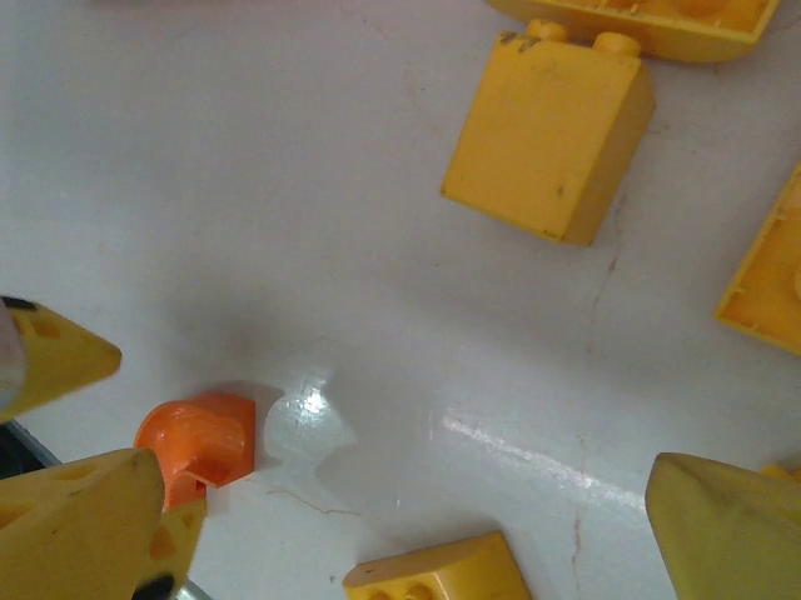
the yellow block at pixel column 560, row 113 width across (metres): 0.04
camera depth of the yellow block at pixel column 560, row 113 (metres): 0.10
